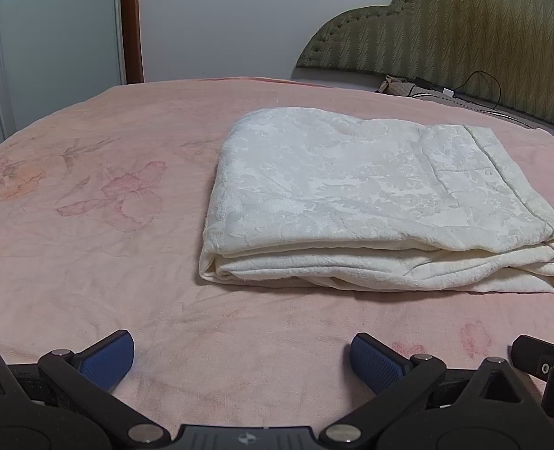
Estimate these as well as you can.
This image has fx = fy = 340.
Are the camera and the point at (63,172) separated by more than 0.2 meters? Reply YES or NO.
YES
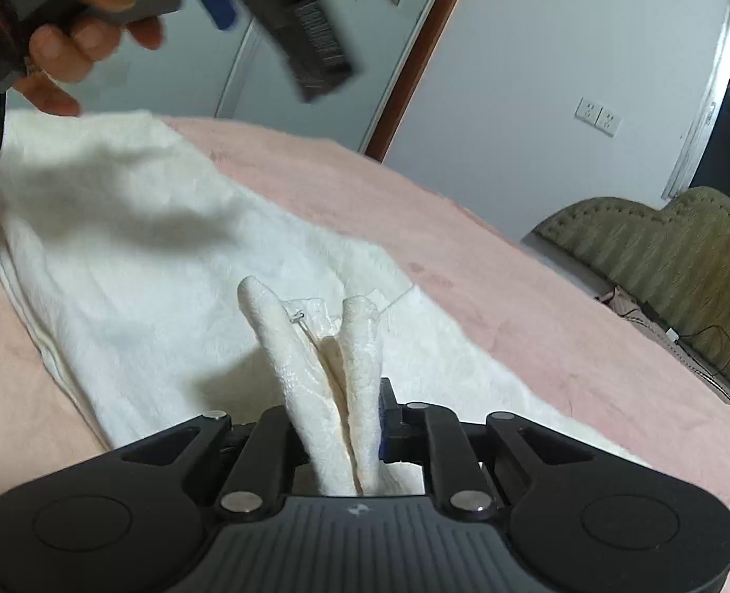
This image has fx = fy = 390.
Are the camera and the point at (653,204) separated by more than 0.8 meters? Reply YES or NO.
YES
